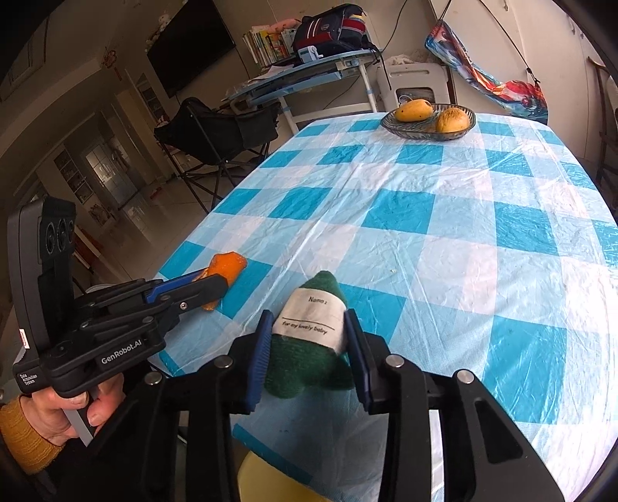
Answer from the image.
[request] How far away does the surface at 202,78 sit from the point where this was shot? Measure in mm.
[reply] Roughly 1535 millimeters from the viewpoint.
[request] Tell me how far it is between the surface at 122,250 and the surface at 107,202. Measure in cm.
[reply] Looks like 235.9 centimeters.
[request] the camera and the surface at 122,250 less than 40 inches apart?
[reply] No
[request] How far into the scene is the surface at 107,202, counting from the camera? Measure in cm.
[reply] 316.8 centimeters or so.
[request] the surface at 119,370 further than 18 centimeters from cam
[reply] No
